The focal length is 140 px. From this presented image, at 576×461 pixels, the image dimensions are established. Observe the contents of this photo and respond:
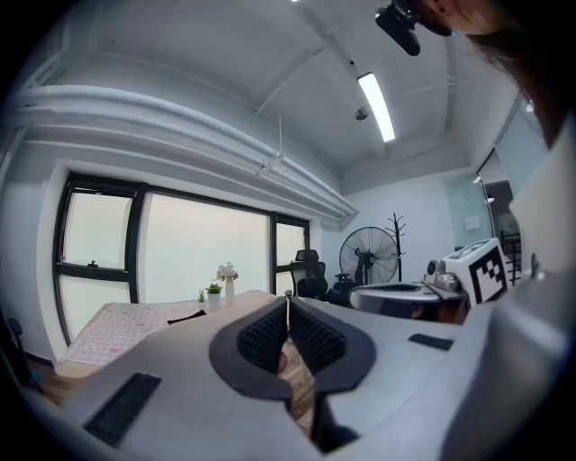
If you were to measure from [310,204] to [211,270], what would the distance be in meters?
1.89

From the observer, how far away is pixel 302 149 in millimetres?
2399

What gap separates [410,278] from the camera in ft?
6.50

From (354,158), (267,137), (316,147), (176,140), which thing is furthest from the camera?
(354,158)

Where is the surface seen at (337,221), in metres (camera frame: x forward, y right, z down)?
(3.275, 1.263, -0.202)

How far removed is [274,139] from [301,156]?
2.118 feet

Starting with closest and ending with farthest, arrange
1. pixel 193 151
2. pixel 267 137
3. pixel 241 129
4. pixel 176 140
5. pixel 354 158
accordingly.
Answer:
pixel 176 140, pixel 193 151, pixel 241 129, pixel 267 137, pixel 354 158

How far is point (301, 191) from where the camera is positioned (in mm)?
1947

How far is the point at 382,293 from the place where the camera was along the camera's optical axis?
0.416 feet

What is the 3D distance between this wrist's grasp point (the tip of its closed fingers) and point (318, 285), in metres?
1.94

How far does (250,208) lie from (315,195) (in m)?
1.03

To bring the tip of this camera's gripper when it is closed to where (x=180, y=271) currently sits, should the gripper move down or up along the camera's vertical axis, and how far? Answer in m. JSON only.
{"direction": "down", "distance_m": 0.392}

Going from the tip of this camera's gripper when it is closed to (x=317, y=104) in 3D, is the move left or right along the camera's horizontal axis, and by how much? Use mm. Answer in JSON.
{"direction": "right", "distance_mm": 448}

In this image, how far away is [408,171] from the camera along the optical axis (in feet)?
7.42

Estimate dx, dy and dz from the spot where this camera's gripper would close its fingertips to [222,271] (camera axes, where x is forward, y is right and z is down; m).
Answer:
(0.916, -0.538, 0.287)

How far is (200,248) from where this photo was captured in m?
1.39

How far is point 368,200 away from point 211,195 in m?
3.12

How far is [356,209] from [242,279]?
268.8cm

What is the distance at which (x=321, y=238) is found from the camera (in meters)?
2.57

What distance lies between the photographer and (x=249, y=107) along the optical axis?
1566 millimetres

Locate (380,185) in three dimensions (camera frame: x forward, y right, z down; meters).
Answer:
(2.687, 2.129, -1.014)

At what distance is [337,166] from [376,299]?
12.514ft

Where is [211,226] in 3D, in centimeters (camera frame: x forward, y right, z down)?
(151.3, -92.1, -4.3)

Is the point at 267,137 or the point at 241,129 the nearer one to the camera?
the point at 241,129

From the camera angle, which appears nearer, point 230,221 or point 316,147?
point 230,221

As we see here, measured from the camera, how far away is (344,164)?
10.458 feet
